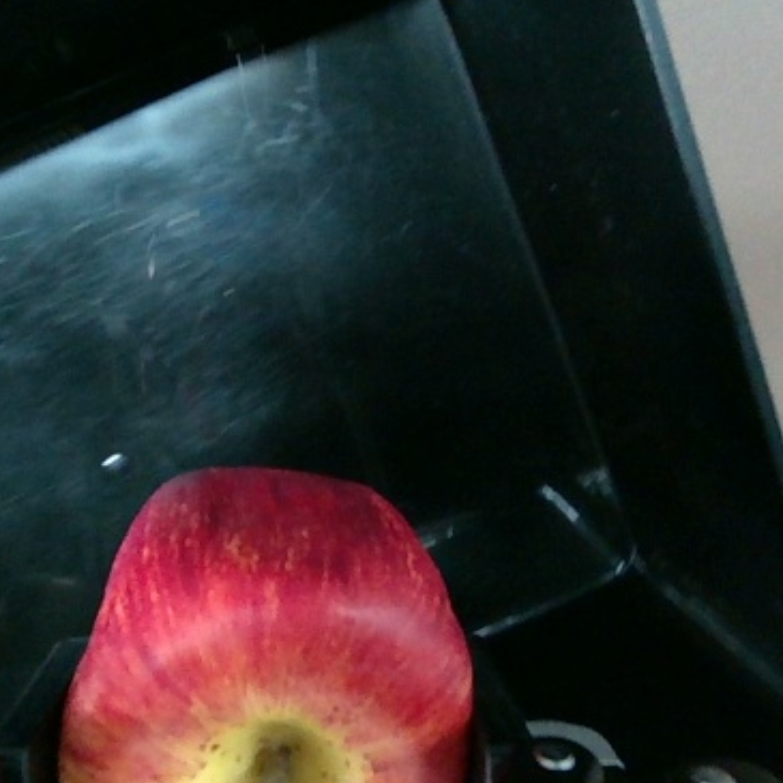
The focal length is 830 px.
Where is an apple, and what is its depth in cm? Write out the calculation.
Pixel: (269, 713)
Edges: (80, 666), (470, 666)
Span in the image = 470 - 80 = 390 px
Physical span ≈ 5.7 cm
Distance from the camera = focal length * physical span / span in the image = 830 * 5.7 / 390 = 12.1 cm
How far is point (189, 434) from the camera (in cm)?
26.5
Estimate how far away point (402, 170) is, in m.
0.257
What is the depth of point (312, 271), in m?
0.260
